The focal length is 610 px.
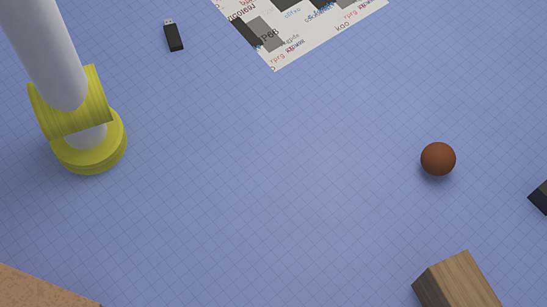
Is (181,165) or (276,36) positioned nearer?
(181,165)

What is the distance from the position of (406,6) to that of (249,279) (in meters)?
0.46

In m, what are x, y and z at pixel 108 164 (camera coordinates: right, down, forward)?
(-0.200, 0.013, 0.732)

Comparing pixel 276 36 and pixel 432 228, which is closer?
pixel 432 228

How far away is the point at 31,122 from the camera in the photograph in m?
0.77

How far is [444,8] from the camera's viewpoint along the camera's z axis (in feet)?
2.90

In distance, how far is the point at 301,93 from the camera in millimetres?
808

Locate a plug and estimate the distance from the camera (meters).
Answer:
(173,35), 0.829 meters

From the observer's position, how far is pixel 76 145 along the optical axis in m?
0.71

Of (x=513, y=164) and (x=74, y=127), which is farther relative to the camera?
(x=513, y=164)

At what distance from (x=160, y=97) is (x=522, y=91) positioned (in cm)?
48.8

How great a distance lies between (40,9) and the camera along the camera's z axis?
506 millimetres

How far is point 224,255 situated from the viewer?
70.4cm

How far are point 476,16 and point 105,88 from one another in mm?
534

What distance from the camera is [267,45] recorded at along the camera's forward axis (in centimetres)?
84.1

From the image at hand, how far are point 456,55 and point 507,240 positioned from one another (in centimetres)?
27.1

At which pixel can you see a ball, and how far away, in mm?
(438, 159), 728 mm

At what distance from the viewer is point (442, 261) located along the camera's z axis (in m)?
0.63

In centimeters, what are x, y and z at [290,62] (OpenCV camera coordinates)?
(2.3, -12.5, 82.9)
